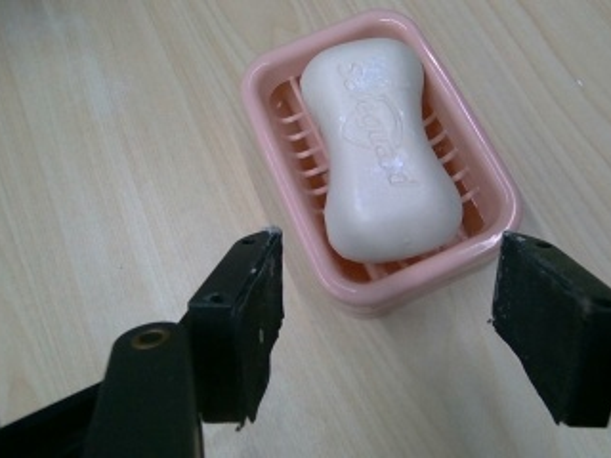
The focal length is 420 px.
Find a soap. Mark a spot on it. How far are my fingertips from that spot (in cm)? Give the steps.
Where the fingertips would meet: at (381, 260), depth ≈ 11.2 cm
Soap: at (379, 151), depth ≈ 14.9 cm
Ahead = object depth - fingertip depth = 14.9 - 11.2 = 3.7 cm
Right of the fingertips ≈ 0.2 cm
Down from the fingertips ≈ -3.6 cm
Straight-line distance = √(ahead² + right² + down²) = √(3.7² + 0.2² + (-3.6)²) = 5.2 cm
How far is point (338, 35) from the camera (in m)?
0.18
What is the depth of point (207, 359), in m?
0.07
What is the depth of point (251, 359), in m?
0.07
